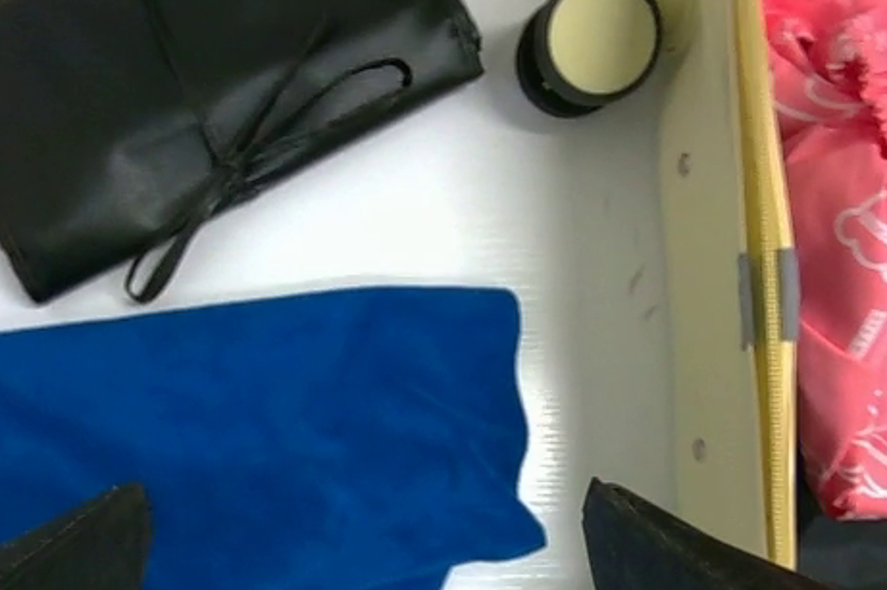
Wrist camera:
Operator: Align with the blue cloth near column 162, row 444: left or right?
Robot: Left.
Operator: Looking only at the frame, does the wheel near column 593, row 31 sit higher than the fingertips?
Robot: Yes.
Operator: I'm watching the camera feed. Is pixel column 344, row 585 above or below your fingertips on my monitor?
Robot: Below.
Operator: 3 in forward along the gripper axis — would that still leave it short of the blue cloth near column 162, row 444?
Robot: Yes.
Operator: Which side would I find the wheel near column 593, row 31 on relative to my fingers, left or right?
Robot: Right.
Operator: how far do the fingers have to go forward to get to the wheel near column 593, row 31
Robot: 24.3 cm.
